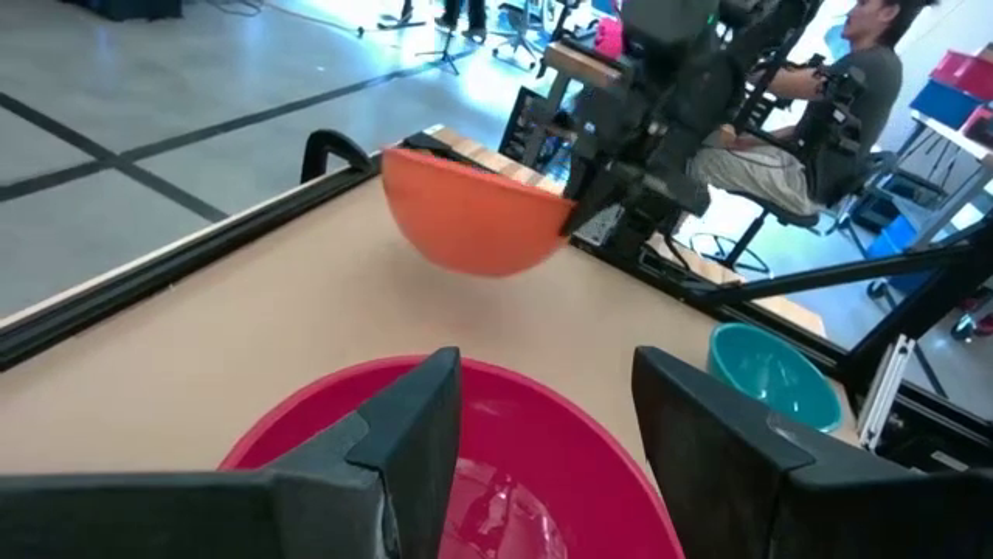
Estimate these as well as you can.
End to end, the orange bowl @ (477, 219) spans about 17.5 cm.
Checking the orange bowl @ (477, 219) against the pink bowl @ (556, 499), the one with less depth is the pink bowl.
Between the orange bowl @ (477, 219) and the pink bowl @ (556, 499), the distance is 23.9 cm.
